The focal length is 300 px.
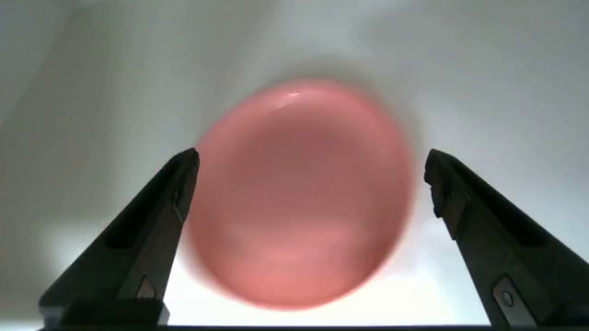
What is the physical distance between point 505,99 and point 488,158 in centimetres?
3.8

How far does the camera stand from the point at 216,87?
282mm

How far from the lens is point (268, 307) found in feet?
0.631

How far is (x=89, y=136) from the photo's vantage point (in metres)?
0.331

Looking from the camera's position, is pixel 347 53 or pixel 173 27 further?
pixel 173 27

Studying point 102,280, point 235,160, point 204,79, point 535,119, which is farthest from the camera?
point 204,79

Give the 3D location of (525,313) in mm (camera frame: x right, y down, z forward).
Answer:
(53, 34, 69)

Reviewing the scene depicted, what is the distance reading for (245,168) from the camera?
0.717ft

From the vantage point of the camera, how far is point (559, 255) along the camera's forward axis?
0.233ft

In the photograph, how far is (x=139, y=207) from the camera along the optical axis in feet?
0.287

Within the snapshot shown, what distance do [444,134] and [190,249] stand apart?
18.8 cm

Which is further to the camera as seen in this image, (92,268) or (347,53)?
(347,53)

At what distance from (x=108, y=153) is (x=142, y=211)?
10.48 inches

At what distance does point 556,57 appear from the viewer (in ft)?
0.575

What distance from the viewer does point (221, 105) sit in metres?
0.272

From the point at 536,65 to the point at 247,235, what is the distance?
0.690 ft

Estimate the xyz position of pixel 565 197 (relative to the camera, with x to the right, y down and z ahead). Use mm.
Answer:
(143, 16, 159)

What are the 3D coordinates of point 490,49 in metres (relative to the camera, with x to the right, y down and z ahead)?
(0.127, -0.077, 0.194)

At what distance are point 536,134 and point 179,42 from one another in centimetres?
33.0

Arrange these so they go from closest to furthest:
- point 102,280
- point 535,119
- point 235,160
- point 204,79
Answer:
point 102,280 → point 535,119 → point 235,160 → point 204,79

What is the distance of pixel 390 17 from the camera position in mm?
238

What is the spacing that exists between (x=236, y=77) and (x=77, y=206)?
0.202m
